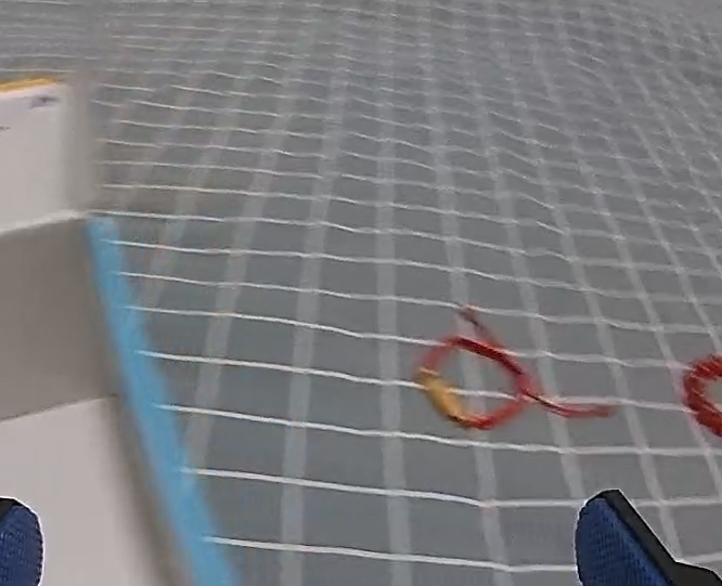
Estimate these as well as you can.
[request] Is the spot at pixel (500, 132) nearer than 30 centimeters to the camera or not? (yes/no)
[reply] no
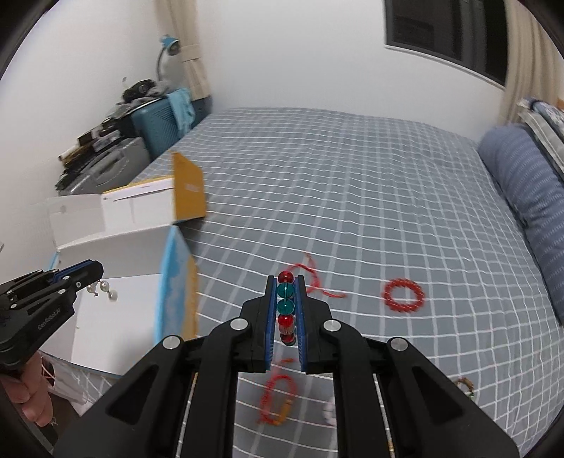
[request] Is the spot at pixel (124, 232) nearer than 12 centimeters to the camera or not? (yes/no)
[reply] no
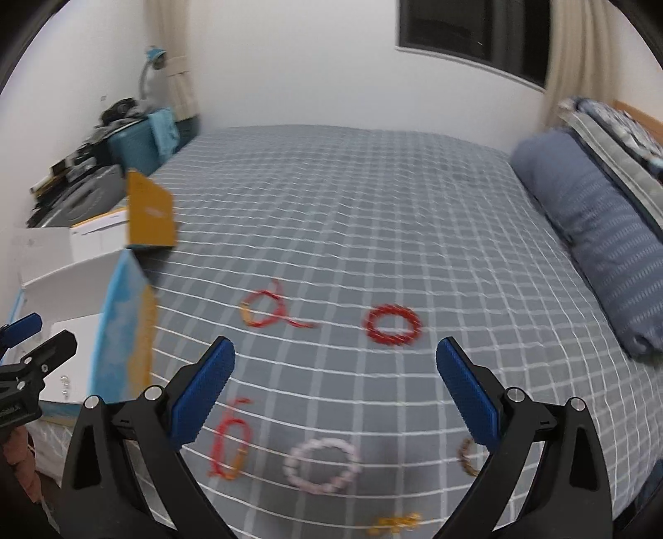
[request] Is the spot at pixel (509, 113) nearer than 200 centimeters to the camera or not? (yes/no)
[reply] yes
